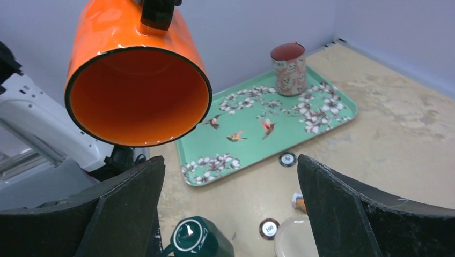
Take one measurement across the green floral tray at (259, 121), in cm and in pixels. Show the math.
Real size ≈ 45.4 cm
Edge pixels: (178, 153), (332, 85)
Apparent size = √((332 - 178)² + (153 - 85)²) = 168 px
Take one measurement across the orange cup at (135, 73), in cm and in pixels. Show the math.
Real size ≈ 7.2 cm
Edge pixels: (67, 73), (205, 73)
Apparent size = 205 - 67 = 138 px
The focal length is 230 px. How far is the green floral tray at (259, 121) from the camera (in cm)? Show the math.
Depth = focal length × real size / apparent size = 230 × 45.4 / 168 = 62.2 cm
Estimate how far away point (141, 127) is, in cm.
18.0
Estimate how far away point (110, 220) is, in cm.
8.6
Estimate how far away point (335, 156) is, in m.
0.494
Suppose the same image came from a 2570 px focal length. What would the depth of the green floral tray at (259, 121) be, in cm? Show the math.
Depth = focal length × real size / apparent size = 2570 × 45.4 / 168 = 694.5 cm
